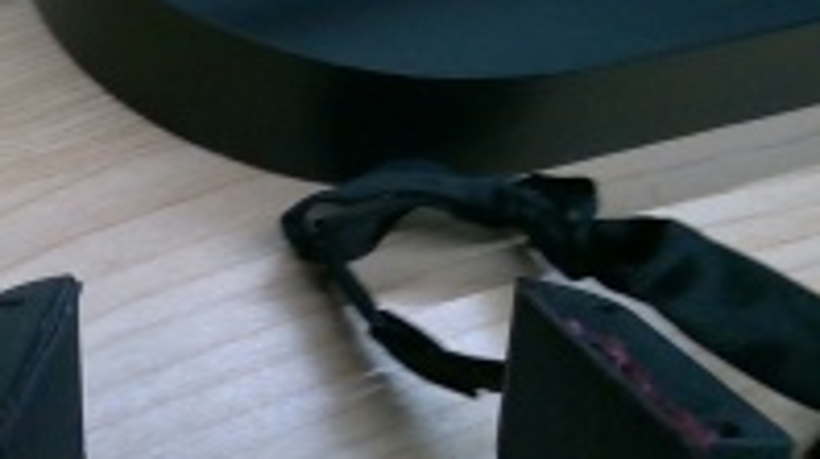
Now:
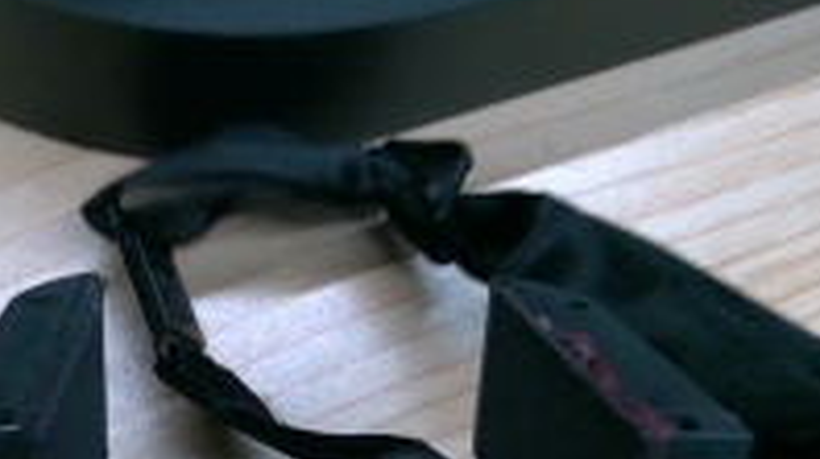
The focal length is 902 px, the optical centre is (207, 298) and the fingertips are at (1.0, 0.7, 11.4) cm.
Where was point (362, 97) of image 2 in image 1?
[500, 140]
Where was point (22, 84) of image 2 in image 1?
[215, 112]
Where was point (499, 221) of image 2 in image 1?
[630, 242]
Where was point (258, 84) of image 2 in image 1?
[425, 121]
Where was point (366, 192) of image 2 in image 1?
[512, 215]
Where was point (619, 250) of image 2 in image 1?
[735, 269]
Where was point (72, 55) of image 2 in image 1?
[260, 88]
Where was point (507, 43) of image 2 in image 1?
[629, 99]
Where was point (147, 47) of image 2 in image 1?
[325, 81]
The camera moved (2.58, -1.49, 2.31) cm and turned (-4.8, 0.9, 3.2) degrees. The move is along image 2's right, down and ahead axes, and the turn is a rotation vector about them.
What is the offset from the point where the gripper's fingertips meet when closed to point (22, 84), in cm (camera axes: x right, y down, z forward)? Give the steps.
In image 1: (215, 112)
Lens distortion: small
With the camera's turn undone = (215, 112) rotated by (4.8, -0.9, -3.2) degrees = (188, 32)
Disparity in x = 188 - 22 = 166 px
Pixels from centre = 188 - 207 = -19 px
Depth = (focal length * move right - pixels from centre * move ahead) / disparity = (902 * 2.58 - (-19) * 2.31) / 166 = (2327.16 - (-43.89)) / 166 = 2371.05 / 166 = 14.3 cm
Right of the camera = (x - centre x) * depth / focal length = (22 - 207) * 14.3 / 902 = -2.9 cm
Down from the camera = (y - centre y) * depth / focal length = (84 - 298) * 14.3 / 902 = -3.4 cm
From the fingertips = (right, down, depth) - fingertips = (-2.9, -3.4, 14.3) - (1.0, 0.7, 11.4) = (-3.9, -4.1, 2.9) cm
Is that point where the fingertips would close? no
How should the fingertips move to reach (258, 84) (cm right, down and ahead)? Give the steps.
In image 1: (425, 121)
Lens distortion: small
With the camera's turn undone = (425, 121) rotated by (4.8, -0.9, -3.2) degrees = (402, 30)
Disparity in x = 402 - 258 = 144 px
Pixels from centre = 402 - 207 = 195 px
Depth = (focal length * move right - pixels from centre * move ahead) / disparity = (902 * 2.58 - 195 * 2.31) / 144 = (2327.16 - 450.45) / 144 = 1876.71 / 144 = 13.0 cm
Right of the camera = (x - centre x) * depth / focal length = (258 - 207) * 13.0 / 902 = 0.7 cm
Down from the camera = (y - centre y) * depth / focal length = (84 - 298) * 13.0 / 902 = -3.1 cm
From the fingertips = (right, down, depth) - fingertips = (0.7, -3.1, 13.0) - (1.0, 0.7, 11.4) = (-0.3, -3.8, 1.6) cm
Is that point where the fingertips would close? no
